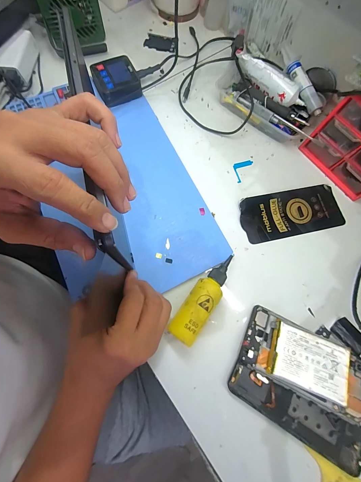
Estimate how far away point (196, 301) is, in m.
0.285
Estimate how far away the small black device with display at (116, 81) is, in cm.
40.9
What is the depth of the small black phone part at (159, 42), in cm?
47.4
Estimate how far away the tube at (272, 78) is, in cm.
38.9
